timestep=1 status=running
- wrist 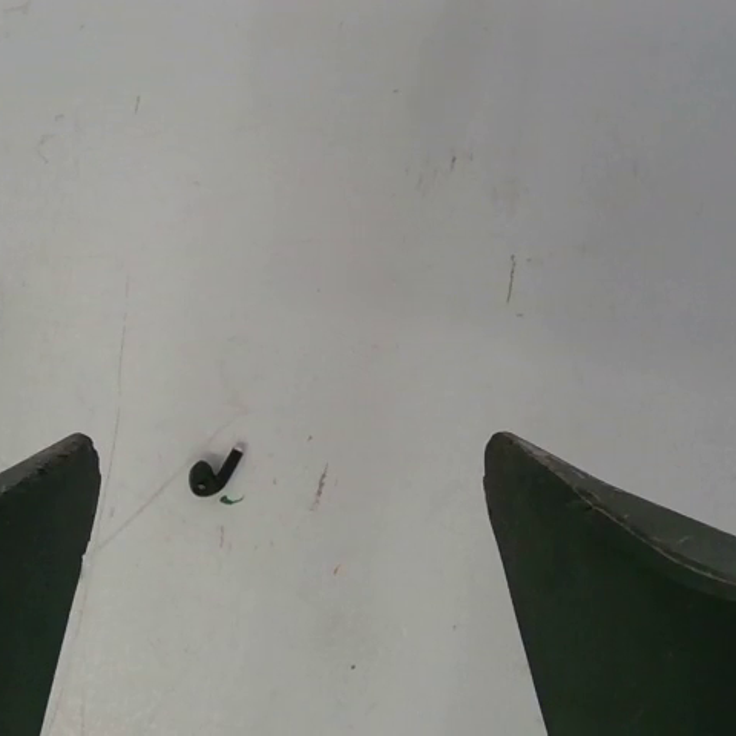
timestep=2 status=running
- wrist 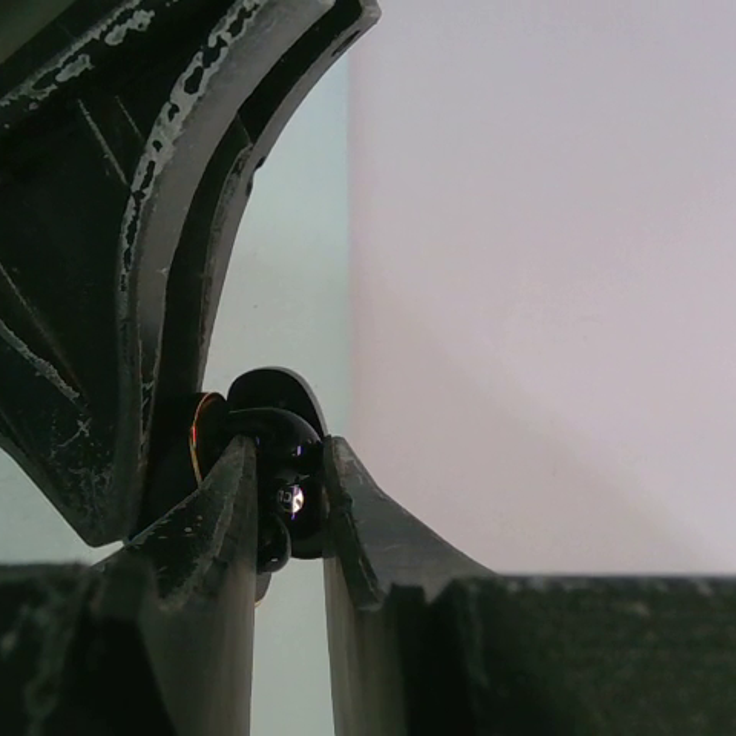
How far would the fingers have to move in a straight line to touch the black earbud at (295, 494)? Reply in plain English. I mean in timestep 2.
Distance from the fingertips to the black earbud at (295, 494): 0.5 inches.
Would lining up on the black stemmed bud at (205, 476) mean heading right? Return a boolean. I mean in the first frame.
false
